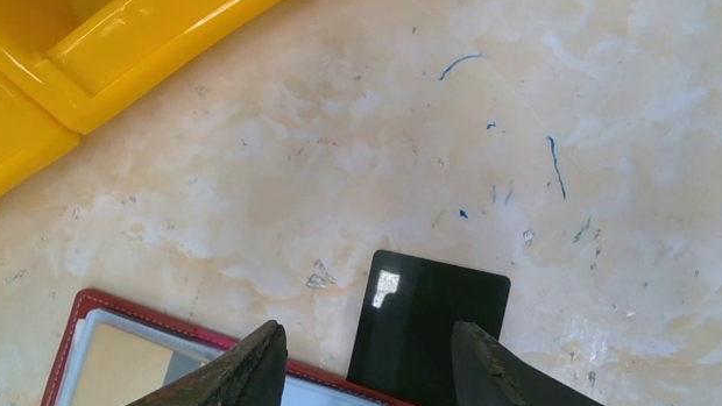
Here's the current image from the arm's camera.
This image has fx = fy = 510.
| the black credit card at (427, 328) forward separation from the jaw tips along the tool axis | 1.0 in. |
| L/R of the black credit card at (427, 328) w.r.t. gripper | Right. |
